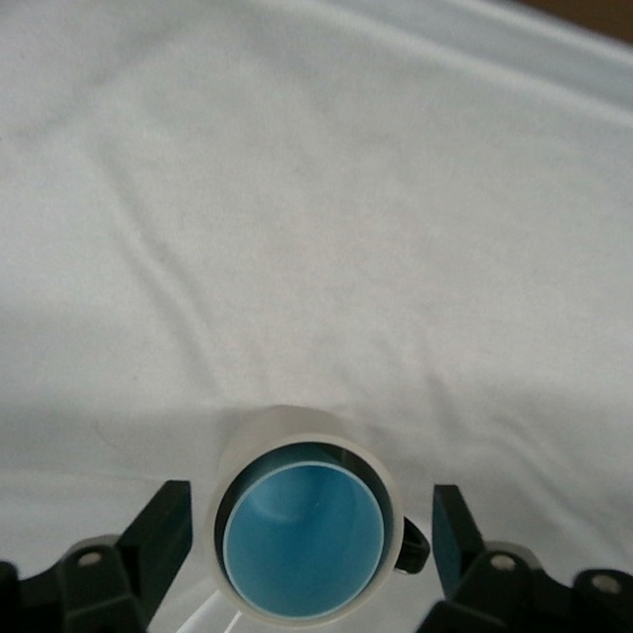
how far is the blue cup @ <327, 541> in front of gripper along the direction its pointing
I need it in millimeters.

100

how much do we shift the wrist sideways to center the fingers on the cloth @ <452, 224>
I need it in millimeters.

81 to the right

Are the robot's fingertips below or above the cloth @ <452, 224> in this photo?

Below.

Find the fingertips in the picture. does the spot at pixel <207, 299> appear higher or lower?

Higher.

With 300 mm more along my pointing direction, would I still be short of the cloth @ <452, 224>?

No.

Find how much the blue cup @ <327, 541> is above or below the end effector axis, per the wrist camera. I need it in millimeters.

63 down

